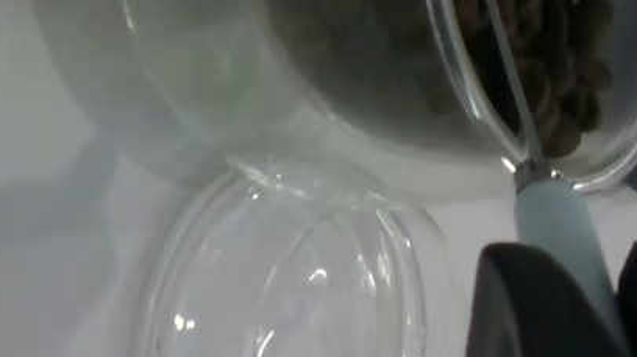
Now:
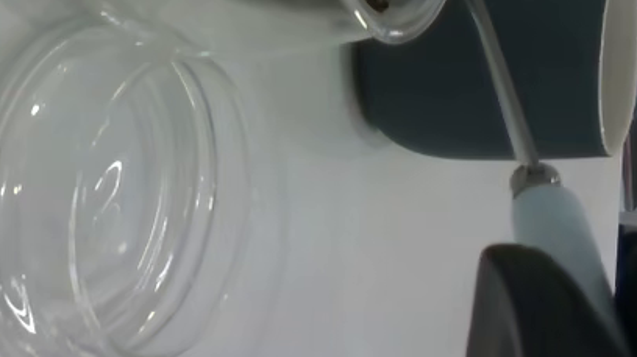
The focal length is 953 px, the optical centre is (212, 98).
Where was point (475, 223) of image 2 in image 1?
out of view
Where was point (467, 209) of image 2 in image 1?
out of view
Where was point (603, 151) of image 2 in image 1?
out of view
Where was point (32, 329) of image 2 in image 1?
out of view
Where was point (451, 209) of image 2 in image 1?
out of view
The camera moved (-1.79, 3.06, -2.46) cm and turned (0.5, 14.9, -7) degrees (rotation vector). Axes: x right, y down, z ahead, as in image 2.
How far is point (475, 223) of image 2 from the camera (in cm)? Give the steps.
Same point in image 1: out of view, so can't triangulate
Depth by eye: about 51.5 cm
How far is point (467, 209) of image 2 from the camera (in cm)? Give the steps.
Same point in image 1: out of view, so can't triangulate
Depth by eye: about 50.2 cm
